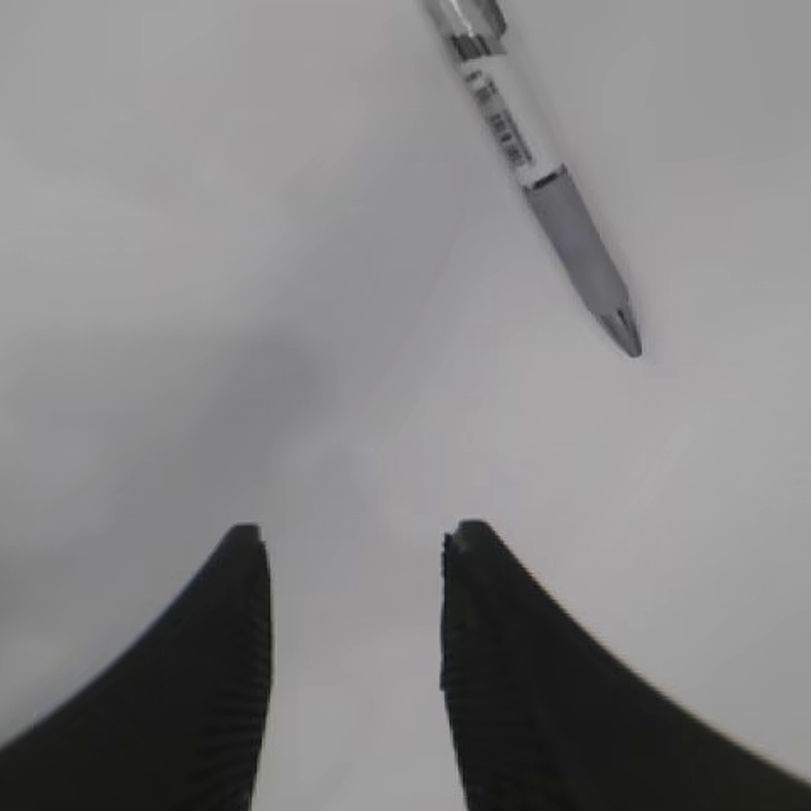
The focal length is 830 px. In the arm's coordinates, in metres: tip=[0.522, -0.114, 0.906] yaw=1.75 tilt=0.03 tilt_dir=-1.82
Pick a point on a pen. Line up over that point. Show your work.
Pen: pixel (472, 43)
Spot straight below the gripper: (357, 294)
Offset right in the image ≈ 0.028 m
Offset up in the image ≈ 0.064 m
Image right, in the arm's axes = (cos(yaw), sin(yaw)) = (cos(1.75), sin(1.75)) = (-0.178, 0.984)
Image up, in the arm's axes = (-sin(yaw), cos(yaw)) = (-0.984, -0.178)
Move = offset right * image right + offset up * image up = 0.028 * (-0.178, 0.984) + 0.064 * (-0.984, -0.178) = (-0.068, 0.016) m
Target = tip + move = (0.522, -0.114) + (-0.068, 0.016) = (0.454, -0.098) m
Length of the move = sqrt((-0.068)^2 + 0.016^2) = 0.070 m
Lined up before the move (within 0.02 m)? 0.070 >= 0.02, so no
